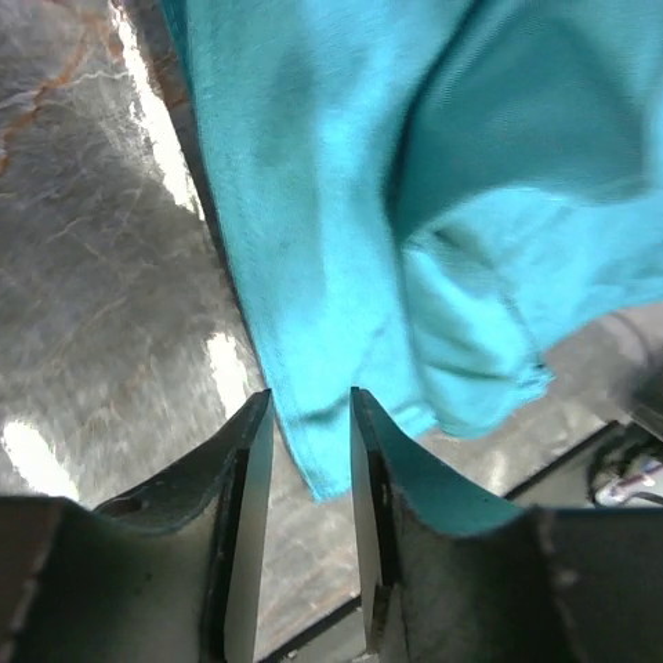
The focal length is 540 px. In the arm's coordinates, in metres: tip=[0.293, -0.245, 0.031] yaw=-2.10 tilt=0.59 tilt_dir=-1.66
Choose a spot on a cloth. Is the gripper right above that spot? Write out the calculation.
Cloth: at (450, 180)
Going straight down, the gripper lands at: (265, 350)
Gap right in the picture ≈ 0.045 m
Gap up in the picture ≈ 0.053 m
Picture right, in the arm's axes = (cos(yaw), sin(yaw)) = (cos(-2.10), sin(-2.10)) = (-0.505, -0.863)
Picture up, in the arm's axes = (-sin(yaw), cos(yaw)) = (0.863, -0.505)
Move = gap right × picture right + gap up × picture up = 0.045 × (-0.505, -0.863) + 0.053 × (0.863, -0.505) = (0.023, -0.066) m
Goal = tip + move = (0.293, -0.245) + (0.023, -0.066) = (0.316, -0.311) m
Length of the move = √(0.023² + (-0.066)²) = 0.070 m
Lined up (within 0.02 m)? 0.070 ≥ 0.02, so no
